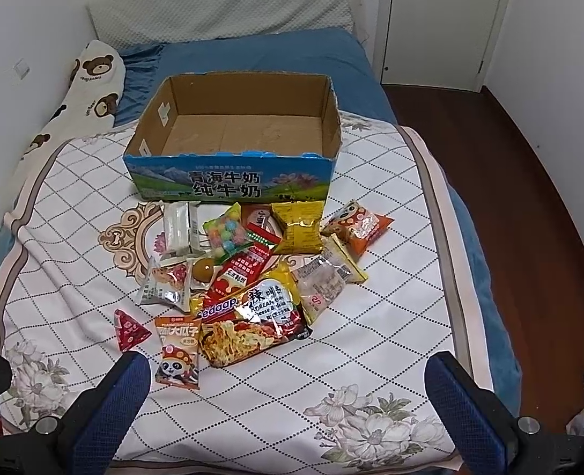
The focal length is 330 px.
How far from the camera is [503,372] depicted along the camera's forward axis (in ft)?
1.711

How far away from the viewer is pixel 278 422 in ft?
1.287

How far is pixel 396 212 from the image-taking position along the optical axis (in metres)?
0.546

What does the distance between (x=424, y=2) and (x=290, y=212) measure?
5.612 feet

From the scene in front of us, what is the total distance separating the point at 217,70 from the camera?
134.4 cm

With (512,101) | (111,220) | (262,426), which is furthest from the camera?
(512,101)

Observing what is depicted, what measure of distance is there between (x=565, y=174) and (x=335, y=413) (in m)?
1.760

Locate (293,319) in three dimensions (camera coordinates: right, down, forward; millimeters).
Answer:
(2, 118, 471)

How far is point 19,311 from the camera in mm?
455

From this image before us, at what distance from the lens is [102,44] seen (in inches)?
51.14

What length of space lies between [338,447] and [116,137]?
72.7 cm

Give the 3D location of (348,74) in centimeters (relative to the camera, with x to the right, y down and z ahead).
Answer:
(23.6, -68.8, 127.1)

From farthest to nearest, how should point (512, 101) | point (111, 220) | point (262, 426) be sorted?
1. point (512, 101)
2. point (111, 220)
3. point (262, 426)

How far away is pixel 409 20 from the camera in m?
1.516

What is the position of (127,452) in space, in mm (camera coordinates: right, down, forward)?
(-244, 314, 372)

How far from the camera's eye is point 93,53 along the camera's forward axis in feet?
4.108

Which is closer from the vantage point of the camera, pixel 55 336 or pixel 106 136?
pixel 55 336

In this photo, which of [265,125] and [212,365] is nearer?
[212,365]

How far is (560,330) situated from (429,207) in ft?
3.885

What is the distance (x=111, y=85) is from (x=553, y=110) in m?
2.231

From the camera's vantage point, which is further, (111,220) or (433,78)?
(433,78)

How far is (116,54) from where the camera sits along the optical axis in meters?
1.335

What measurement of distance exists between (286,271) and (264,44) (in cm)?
138.6
